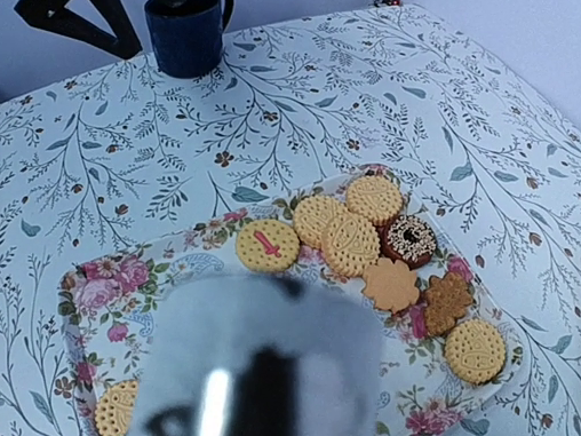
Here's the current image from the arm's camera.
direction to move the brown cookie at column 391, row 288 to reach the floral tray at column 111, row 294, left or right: left
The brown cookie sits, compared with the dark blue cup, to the right in the photo.
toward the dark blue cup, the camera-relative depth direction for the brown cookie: farther
